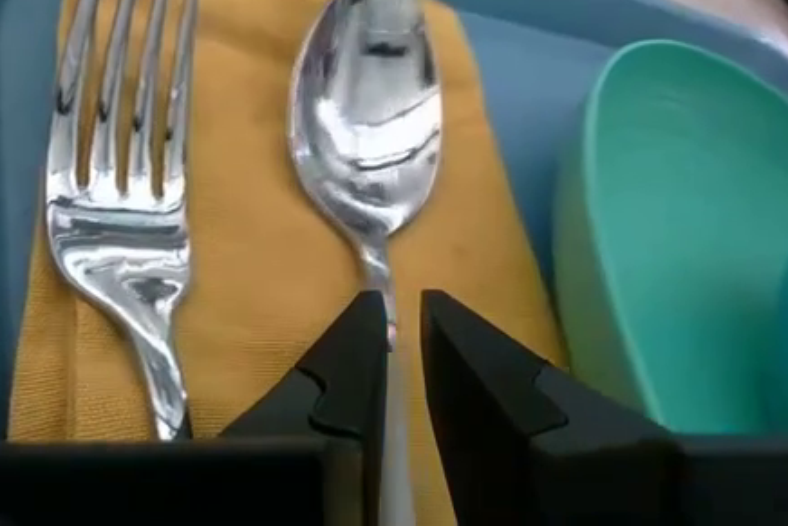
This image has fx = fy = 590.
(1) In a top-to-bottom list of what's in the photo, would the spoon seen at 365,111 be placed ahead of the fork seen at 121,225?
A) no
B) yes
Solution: B
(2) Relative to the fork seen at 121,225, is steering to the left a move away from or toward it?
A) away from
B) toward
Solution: B
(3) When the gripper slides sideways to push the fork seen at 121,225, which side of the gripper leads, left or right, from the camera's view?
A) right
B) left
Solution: B
